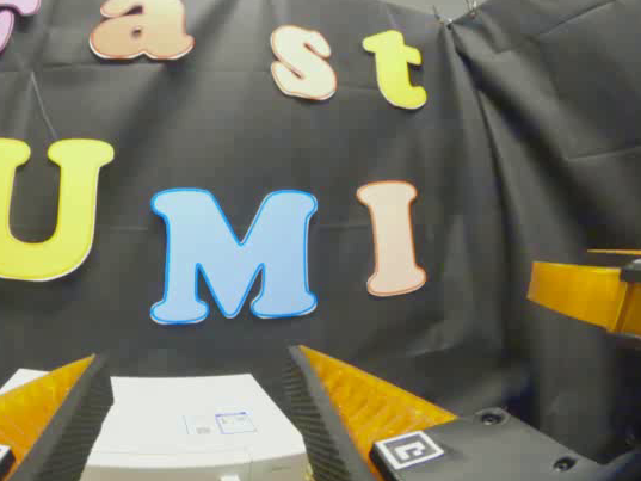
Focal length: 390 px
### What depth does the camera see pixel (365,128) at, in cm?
94.1 centimeters

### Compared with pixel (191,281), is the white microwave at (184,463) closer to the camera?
Yep

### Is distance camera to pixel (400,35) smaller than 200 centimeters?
Yep

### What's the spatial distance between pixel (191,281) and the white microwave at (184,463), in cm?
44.4 centimeters

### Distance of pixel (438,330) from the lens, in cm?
97.3 centimeters

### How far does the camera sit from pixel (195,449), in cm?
40.6 centimeters

